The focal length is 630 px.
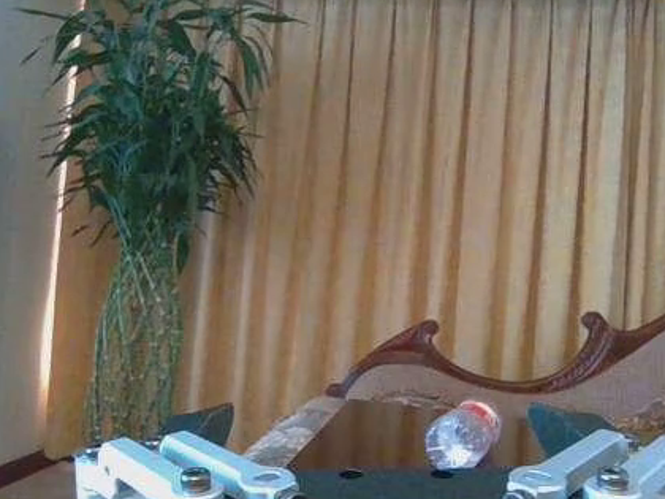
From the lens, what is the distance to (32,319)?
2866mm

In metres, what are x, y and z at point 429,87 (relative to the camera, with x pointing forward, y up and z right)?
(2.785, 0.718, 0.435)

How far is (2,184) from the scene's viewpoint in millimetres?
2631

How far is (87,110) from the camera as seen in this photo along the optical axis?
2.121 meters

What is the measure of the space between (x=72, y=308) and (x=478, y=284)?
189.4 cm

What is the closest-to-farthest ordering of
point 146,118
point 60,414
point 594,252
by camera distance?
1. point 146,118
2. point 594,252
3. point 60,414

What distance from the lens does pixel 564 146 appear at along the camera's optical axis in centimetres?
263.9

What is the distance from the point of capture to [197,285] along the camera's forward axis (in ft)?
9.455

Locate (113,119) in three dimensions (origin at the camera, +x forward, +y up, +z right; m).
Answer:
(2.133, 0.437, -0.737)

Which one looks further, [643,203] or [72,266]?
[72,266]

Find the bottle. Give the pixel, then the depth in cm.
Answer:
(463,436), 67.8 cm

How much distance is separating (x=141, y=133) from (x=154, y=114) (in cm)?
8.6

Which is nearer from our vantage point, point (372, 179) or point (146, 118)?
point (146, 118)

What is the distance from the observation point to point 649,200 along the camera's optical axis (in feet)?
8.526

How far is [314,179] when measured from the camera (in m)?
2.844

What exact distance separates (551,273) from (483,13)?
3.881 ft

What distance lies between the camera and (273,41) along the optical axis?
291.7 cm

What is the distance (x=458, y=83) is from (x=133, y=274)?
5.235 ft
